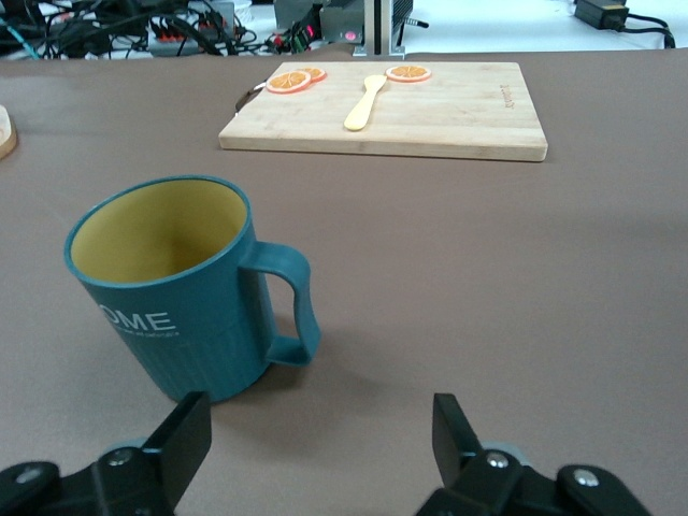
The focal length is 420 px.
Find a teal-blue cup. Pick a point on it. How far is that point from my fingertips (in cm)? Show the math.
Where the fingertips would meet: pixel (321, 420), depth ≈ 16.4 cm
Teal-blue cup: pixel (166, 255), depth ≈ 23.8 cm
Forward = object depth − fingertip depth = 23.8 − 16.4 = 7.4 cm
Right of the fingertips ≈ -9.3 cm
Down from the fingertips ≈ -6.6 cm
Distance = √(forward² + right² + down²) = √(7.4² + (-9.3)² + (-6.6)²) = 13.6 cm
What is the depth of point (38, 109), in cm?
57.0
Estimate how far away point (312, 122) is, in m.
0.448
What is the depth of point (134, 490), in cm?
9.3
